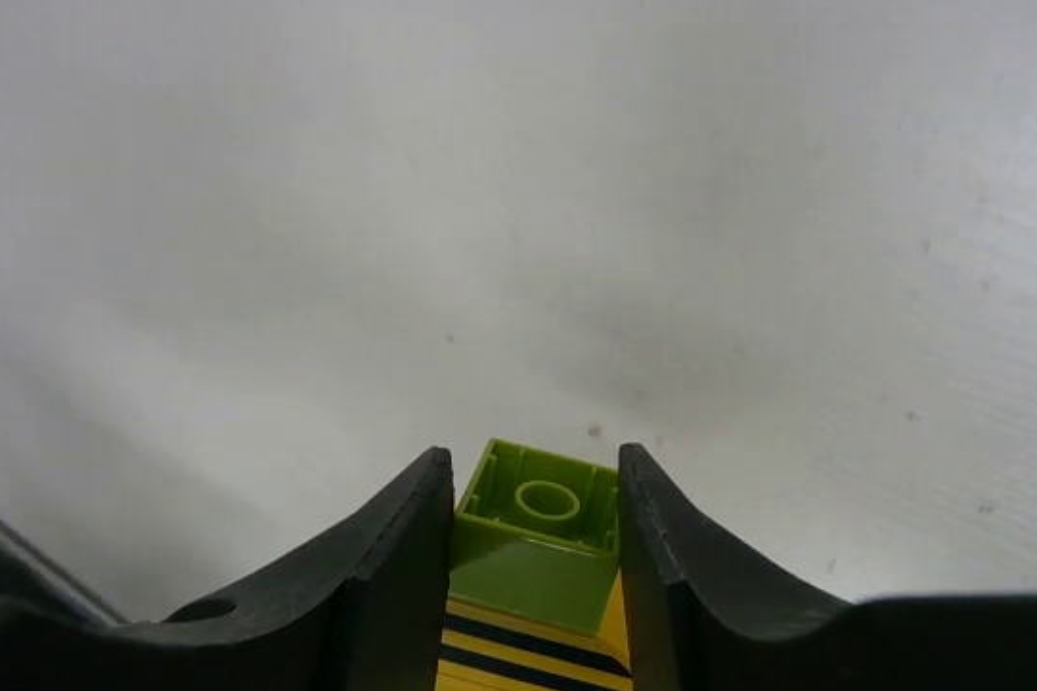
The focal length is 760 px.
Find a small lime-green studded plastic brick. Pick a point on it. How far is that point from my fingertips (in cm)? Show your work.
Where the fingertips would meet: at (538, 463), depth ≈ 14.9 cm
Small lime-green studded plastic brick: at (536, 533), depth ≈ 14.2 cm
Ahead = object depth − fingertip depth = 14.2 − 14.9 = -0.7 cm
Right of the fingertips ≈ 0.0 cm
Down from the fingertips ≈ 1.2 cm
Total distance = √(ahead² + right² + down²) = √((-0.7)² + 0.0² + 1.2²) = 1.4 cm
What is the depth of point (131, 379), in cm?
36.8
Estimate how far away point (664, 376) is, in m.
0.26
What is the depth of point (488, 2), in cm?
27.7
